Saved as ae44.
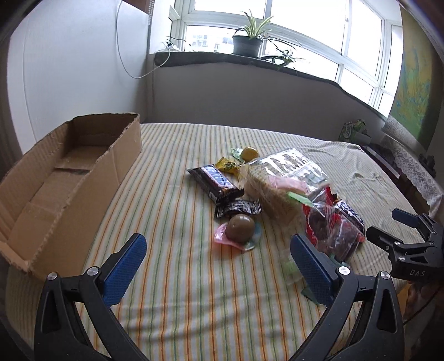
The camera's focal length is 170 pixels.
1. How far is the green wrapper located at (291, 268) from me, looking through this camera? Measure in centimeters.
13.7 centimeters
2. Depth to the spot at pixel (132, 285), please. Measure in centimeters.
10.9 centimeters
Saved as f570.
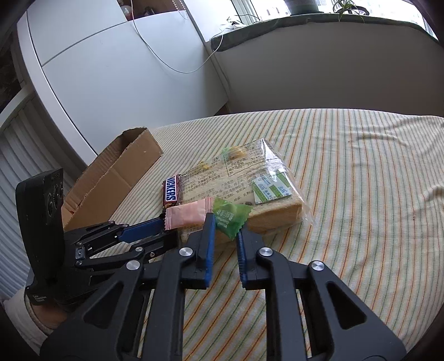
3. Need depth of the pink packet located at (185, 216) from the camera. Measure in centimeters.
13.6 centimeters
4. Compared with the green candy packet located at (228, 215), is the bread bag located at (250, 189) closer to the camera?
no
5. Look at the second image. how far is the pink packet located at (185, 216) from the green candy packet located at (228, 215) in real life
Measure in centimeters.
4.3 centimeters
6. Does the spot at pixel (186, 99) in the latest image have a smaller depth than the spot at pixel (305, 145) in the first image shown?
no
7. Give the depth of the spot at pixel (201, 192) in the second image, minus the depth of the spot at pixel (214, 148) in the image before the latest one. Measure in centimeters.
-13.1 centimeters
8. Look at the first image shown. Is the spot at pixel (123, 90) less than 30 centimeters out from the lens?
no
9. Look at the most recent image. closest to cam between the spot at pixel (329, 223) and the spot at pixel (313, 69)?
the spot at pixel (329, 223)
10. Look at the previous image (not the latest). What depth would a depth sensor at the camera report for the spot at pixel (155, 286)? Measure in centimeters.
11.3 centimeters
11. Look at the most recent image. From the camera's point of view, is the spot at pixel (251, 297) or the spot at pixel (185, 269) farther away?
the spot at pixel (251, 297)
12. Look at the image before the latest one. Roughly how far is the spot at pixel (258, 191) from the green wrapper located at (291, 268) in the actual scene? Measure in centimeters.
9.1 centimeters
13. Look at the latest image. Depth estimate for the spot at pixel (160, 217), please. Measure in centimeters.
18.6 centimeters
